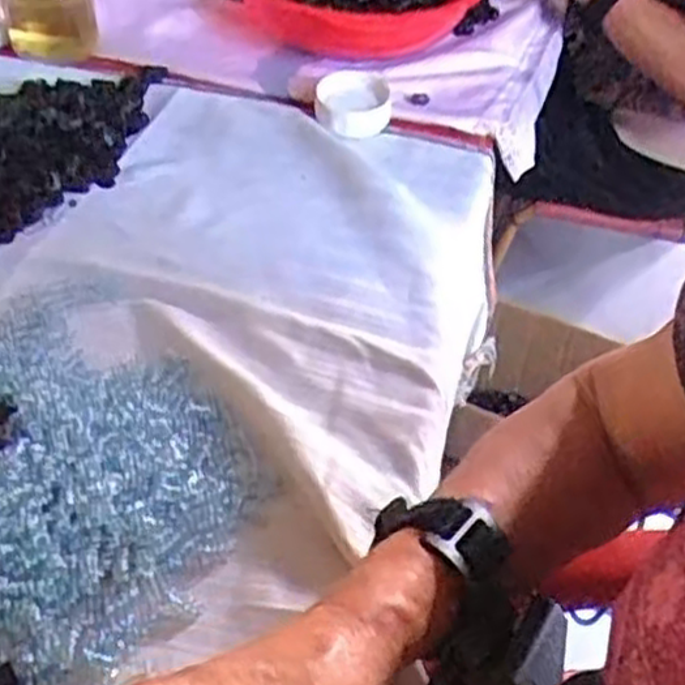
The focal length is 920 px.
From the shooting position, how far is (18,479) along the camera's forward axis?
44.6cm

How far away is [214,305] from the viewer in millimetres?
580

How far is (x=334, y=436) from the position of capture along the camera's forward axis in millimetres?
510

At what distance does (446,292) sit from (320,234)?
0.100 metres

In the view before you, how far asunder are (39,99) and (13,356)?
28.7 centimetres

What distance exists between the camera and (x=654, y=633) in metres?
0.278

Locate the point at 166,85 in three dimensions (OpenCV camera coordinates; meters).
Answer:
(-0.153, -0.223, 0.799)

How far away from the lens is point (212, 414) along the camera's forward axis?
0.514 meters

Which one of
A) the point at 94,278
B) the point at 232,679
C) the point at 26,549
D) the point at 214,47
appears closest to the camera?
the point at 232,679

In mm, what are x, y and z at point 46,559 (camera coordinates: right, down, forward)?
(-133, 97, 427)

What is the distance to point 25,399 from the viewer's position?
0.483 metres

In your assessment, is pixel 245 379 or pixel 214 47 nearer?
pixel 245 379

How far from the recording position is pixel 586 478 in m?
0.400

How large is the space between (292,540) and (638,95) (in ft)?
2.458

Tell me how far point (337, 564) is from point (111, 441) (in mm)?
130

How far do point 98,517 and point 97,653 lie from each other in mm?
64

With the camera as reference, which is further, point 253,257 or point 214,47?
point 214,47

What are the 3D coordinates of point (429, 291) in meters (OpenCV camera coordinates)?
(0.058, -0.034, 0.612)

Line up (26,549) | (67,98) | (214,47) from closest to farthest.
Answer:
(26,549), (67,98), (214,47)

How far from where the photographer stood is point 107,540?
44.1cm

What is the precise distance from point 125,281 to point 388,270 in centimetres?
17.3

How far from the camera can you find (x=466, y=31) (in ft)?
3.034

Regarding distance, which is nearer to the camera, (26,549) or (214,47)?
(26,549)
